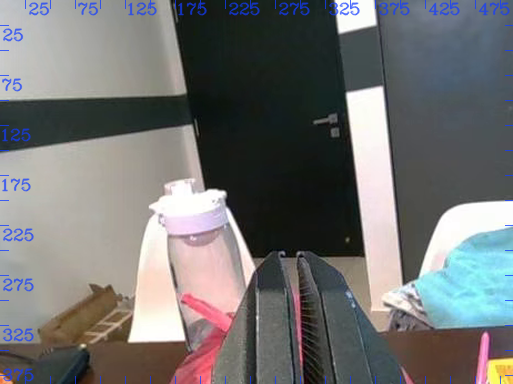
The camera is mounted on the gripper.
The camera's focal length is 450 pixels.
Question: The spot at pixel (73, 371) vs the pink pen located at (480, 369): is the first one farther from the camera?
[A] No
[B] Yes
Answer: B

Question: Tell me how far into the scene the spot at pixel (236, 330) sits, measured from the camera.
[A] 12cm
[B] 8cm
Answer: B

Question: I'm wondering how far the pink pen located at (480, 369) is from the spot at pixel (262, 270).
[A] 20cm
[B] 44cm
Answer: B

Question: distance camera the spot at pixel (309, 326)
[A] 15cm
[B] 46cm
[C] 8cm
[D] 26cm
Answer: C

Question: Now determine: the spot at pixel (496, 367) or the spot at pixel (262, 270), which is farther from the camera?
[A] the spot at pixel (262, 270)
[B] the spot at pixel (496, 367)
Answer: B

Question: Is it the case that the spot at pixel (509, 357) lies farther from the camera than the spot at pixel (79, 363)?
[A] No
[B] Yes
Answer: A

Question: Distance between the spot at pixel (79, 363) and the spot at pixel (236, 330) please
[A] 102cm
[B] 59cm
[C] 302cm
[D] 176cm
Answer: B

